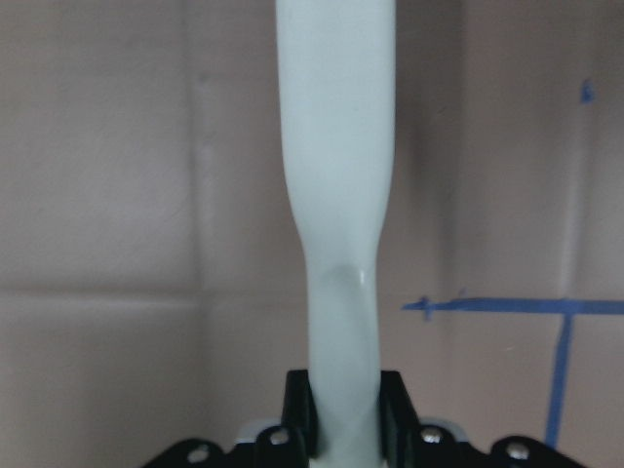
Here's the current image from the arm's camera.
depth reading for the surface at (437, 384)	0.32 metres
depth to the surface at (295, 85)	0.15 metres
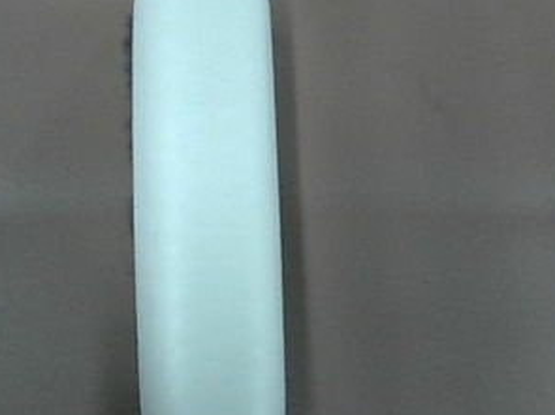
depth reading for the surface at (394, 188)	0.30 metres
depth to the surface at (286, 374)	0.29 metres
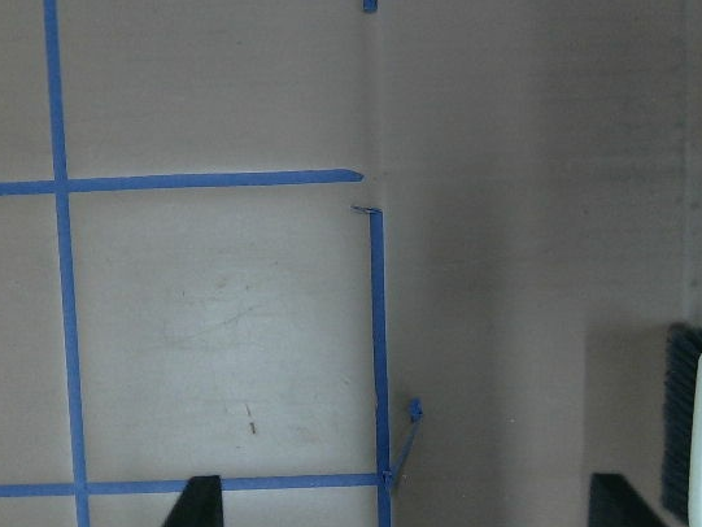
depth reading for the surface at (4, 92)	0.46 metres
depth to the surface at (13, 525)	0.48 metres
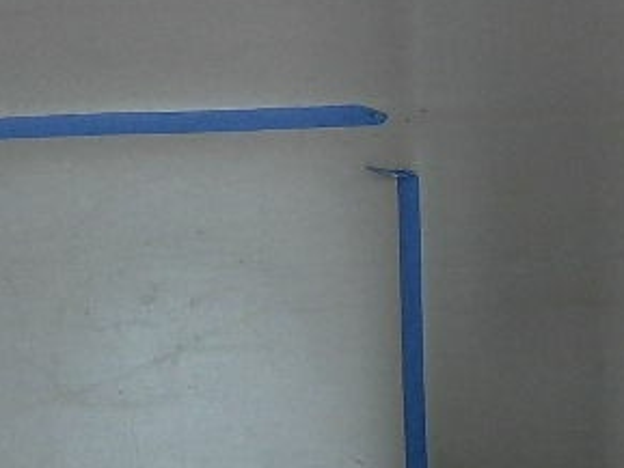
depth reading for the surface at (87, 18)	0.47 metres
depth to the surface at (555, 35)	0.45 metres
